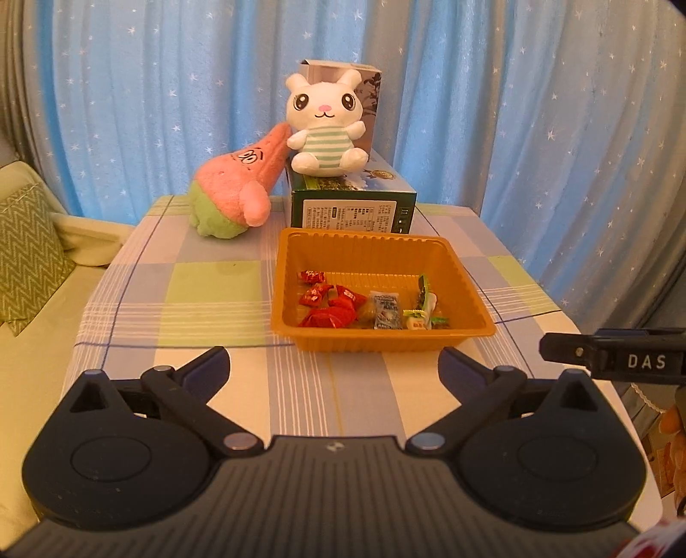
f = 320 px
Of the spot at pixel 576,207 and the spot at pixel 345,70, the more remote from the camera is the spot at pixel 576,207.
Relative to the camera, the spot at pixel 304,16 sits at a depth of 0.568 m.
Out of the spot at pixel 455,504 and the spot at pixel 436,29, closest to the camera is the spot at pixel 455,504.
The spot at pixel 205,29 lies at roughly 0.565 m from the camera.
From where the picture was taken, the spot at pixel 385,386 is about 0.362 m away.
